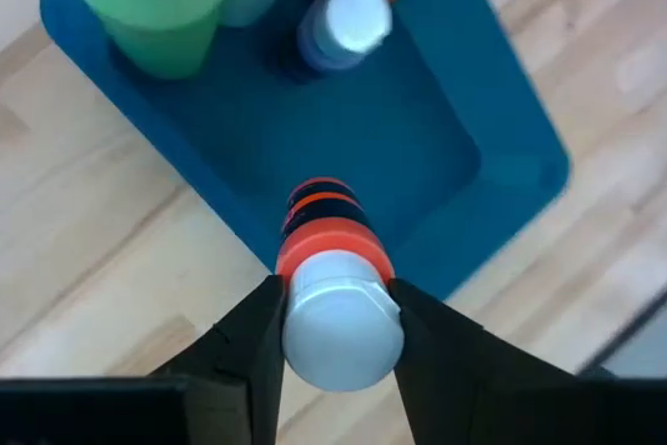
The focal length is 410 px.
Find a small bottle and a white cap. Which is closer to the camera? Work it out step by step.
Small bottle: at (346, 25), depth ≈ 16.3 cm
White cap: at (342, 331), depth ≈ 8.5 cm
Depths: 8.5 < 16.3
Closer: white cap
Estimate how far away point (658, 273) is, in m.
0.39
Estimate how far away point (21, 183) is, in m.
0.23
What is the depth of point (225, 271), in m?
0.28
